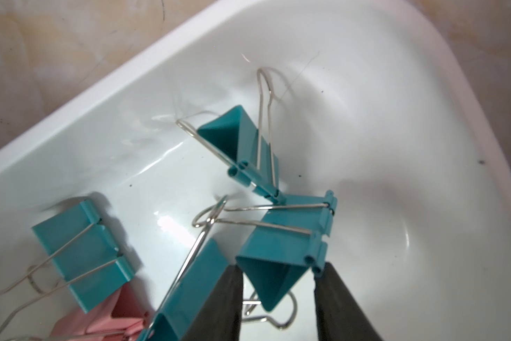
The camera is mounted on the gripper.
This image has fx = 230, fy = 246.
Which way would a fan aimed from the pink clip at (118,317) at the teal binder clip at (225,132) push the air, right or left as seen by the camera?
Right

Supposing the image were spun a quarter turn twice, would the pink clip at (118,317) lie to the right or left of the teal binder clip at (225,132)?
Right

